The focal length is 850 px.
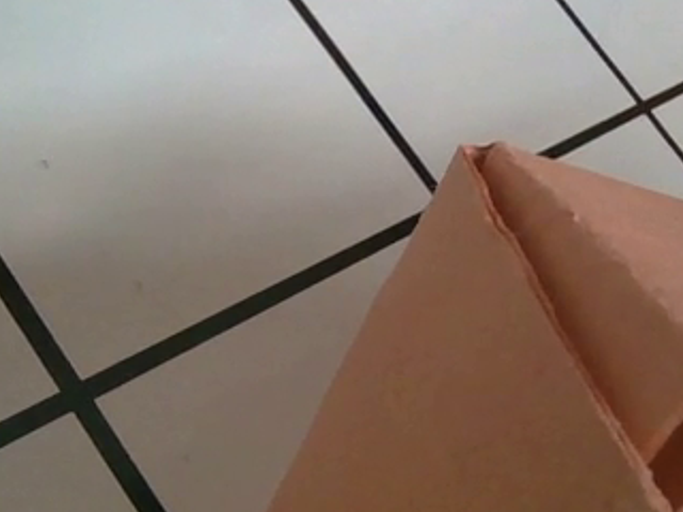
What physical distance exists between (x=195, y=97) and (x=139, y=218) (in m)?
0.04

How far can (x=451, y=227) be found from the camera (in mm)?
85

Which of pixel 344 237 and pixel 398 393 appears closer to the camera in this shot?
pixel 398 393

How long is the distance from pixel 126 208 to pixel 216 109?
1.36 inches

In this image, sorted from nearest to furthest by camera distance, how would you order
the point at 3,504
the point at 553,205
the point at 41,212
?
the point at 553,205 → the point at 3,504 → the point at 41,212

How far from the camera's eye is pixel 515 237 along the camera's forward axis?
0.08 meters

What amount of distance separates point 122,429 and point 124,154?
58 millimetres

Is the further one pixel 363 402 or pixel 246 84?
pixel 246 84

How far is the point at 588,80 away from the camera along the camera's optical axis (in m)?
0.26

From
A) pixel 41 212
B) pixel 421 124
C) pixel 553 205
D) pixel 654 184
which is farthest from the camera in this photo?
pixel 654 184

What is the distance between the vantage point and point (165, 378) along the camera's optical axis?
6.21 inches

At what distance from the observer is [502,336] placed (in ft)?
0.24

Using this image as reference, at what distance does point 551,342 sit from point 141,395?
10.5 cm

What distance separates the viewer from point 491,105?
0.23m

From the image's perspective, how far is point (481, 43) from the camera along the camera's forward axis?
0.25 meters

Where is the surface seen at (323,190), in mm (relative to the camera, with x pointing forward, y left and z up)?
(195, 4, 15)

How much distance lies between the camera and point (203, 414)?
0.515ft

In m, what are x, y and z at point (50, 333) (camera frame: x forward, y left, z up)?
(0.153, 0.051, -0.014)

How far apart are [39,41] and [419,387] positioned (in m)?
0.13

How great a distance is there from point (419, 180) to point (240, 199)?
48mm

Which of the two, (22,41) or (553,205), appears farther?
(22,41)

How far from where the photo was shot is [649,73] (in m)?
0.28

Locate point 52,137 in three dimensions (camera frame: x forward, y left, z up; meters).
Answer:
(0.172, 0.056, 0.023)
